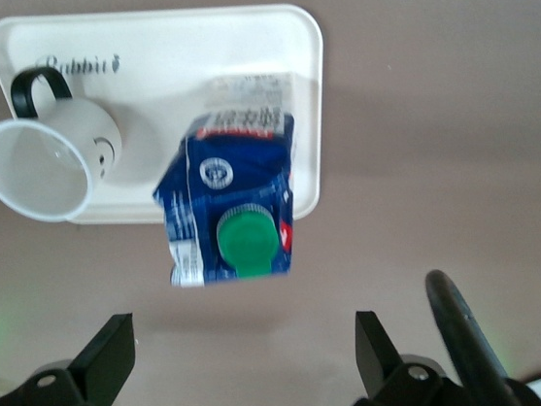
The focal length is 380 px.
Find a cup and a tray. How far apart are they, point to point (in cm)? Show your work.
Cup: at (44, 164), depth ≈ 35.8 cm
Tray: at (152, 65), depth ≈ 35.2 cm
Gap across the image ≈ 14.1 cm
Depth gap = 35.8 - 35.2 = 0.6 cm
Total distance = √(gap across the image² + depth gap²) = √(14.1² + 0.6²) = 14.1 cm
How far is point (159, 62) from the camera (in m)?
0.350
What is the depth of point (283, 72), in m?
0.348
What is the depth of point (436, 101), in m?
0.365
